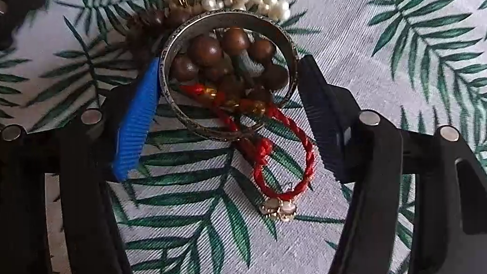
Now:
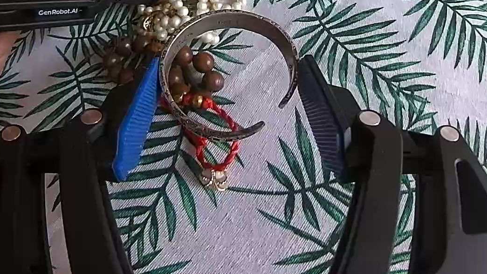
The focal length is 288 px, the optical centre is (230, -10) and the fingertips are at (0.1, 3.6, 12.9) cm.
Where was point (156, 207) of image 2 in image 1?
[198, 239]
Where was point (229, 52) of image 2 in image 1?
[294, 38]
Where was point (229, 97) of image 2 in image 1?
[294, 98]
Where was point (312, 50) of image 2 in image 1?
[392, 42]
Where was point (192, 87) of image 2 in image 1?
[245, 83]
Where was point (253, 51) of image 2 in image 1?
[322, 38]
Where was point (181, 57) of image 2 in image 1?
[231, 42]
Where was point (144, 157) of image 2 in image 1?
[180, 174]
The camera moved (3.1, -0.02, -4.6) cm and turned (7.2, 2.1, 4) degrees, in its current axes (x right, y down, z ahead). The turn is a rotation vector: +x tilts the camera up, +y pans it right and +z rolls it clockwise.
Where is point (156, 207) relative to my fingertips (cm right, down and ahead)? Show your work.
In image 1: (198, 239)
Lens distortion: too large to triangulate
Depth by eye ≈ 11.8 cm
Right of the camera ≈ -4.0 cm
Down from the camera ≈ 11.7 cm
Offset = (right, down, depth) − fingertips = (-4.0, 11.7, 11.8) − (0.1, 3.6, 12.9) = (-4.1, 8.1, -1.1) cm
Between the fingers? no
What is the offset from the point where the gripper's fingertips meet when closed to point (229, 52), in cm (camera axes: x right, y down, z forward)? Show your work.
In image 1: (294, 38)
Lens distortion: small
With the camera's turn undone = (294, 38) rotated by (-7.2, -2.1, -4) degrees = (289, 71)
Disparity in x = 289 − 229 = 60 px
Pixels from centre = 289 − 230 = 59 px
Depth = (focal length × move right − pixels from centre × move ahead) / disparity = (288 × 3.1 − 59 × (-4.6)) / 60 = (892.8 − (-271.4)) / 60 = 1164.2 / 60 = 19.4 cm
Right of the camera ≈ 0.0 cm
Down from the camera ≈ 4.3 cm
Offset = (right, down, depth) − fingertips = (0.0, 4.3, 19.4) − (0.1, 3.6, 12.9) = (-0.1, 0.7, 6.5) cm
Between the fingers? no
